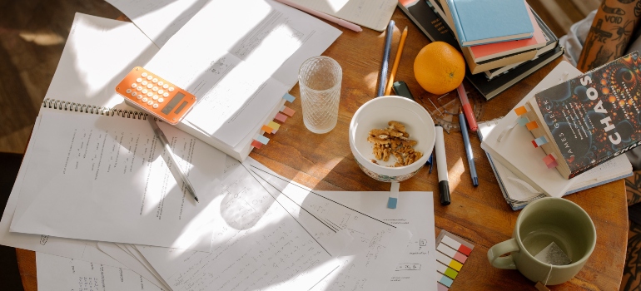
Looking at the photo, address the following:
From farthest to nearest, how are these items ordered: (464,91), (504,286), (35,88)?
1. (35,88)
2. (464,91)
3. (504,286)

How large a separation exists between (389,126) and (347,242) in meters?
0.23

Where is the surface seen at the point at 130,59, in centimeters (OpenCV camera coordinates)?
(-40, -18, 111)

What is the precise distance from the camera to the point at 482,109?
41.3 inches

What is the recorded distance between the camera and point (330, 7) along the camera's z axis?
119 centimetres

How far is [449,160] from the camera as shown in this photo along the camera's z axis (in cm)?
99

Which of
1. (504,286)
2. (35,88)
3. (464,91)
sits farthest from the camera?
(35,88)

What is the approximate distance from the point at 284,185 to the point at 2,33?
1718mm

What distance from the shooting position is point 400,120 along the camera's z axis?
982 mm

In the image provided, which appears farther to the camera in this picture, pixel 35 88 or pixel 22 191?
pixel 35 88

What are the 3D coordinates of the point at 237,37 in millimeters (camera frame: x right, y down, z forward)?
(-176, -229, 1120)

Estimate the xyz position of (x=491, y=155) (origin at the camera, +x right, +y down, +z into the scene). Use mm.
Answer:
(318, 19, 982)

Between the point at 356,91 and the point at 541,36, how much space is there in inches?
14.7

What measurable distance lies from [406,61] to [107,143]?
618 millimetres

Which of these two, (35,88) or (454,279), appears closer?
(454,279)

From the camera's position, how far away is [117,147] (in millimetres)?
993

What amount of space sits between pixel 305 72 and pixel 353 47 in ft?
0.53

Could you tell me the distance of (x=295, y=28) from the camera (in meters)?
1.14

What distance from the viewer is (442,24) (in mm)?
1118

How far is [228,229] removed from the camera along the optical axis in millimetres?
916

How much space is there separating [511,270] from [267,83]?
560 mm

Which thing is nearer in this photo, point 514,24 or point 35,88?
point 514,24

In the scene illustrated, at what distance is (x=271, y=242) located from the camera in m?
0.90
